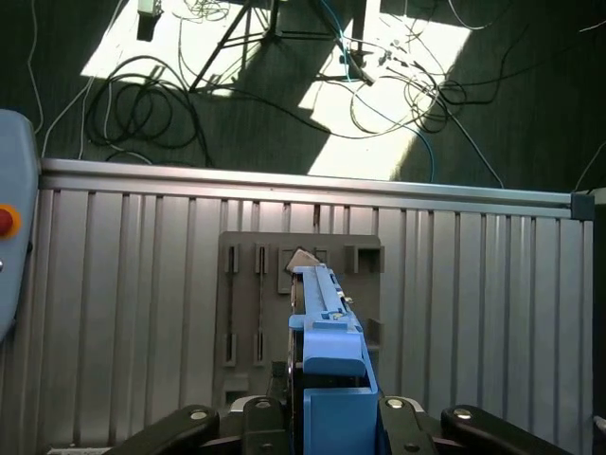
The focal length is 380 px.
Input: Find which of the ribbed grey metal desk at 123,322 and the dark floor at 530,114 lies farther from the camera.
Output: The dark floor
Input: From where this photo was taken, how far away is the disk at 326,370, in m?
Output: 0.11 meters
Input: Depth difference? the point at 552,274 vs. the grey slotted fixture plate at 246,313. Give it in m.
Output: 0.07 meters
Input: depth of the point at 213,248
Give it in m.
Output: 0.47 meters
